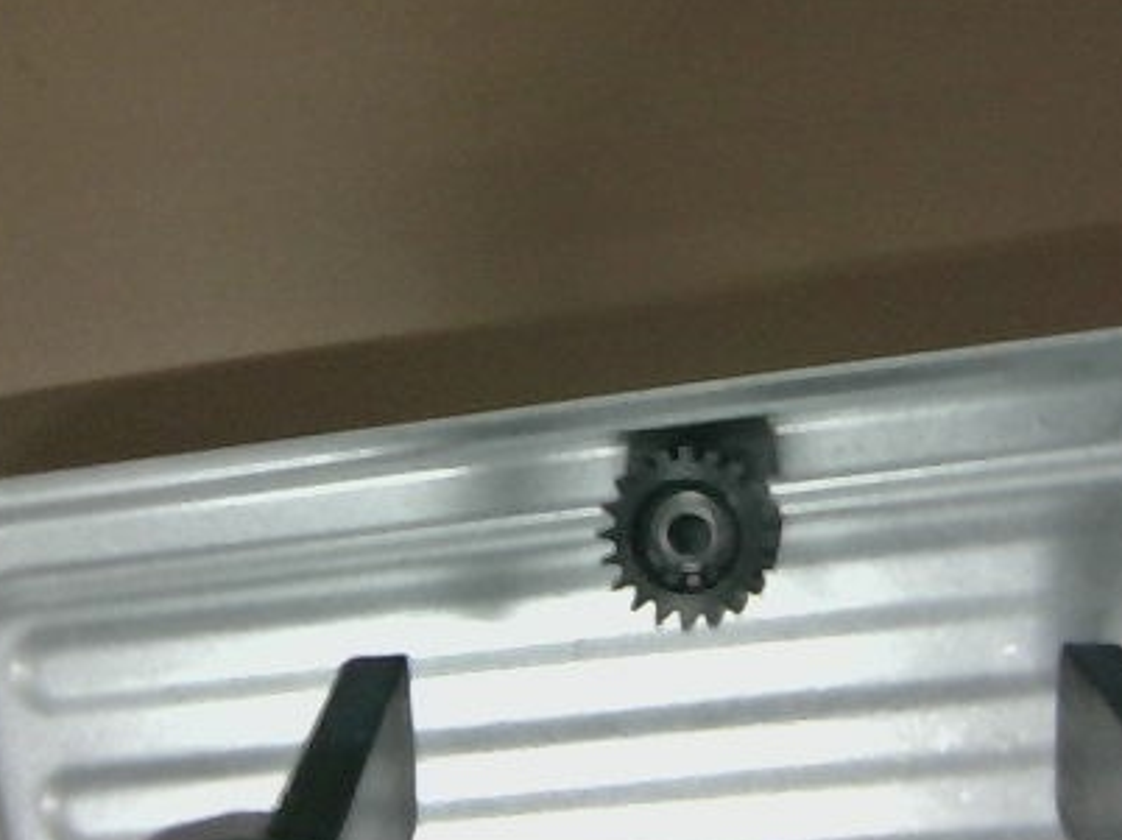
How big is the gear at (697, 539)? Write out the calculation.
Physical size ≈ 2.0 cm
Edges: (610, 515), (774, 560)
Size in the image = √((774 − 610)² + (560 − 515)²) = 170 px
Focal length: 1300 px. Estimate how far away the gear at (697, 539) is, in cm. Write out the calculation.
Depth = focal length × physical size / size in the image = 1300 × 2.0 / 170 = 15.3 cm
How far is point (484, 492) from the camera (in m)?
0.166
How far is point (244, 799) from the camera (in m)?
0.175
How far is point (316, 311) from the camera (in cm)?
17.1
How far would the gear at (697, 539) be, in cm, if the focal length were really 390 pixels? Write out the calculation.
Depth = focal length × physical size / size in the image = 390 × 2.0 / 170 = 4.6 cm
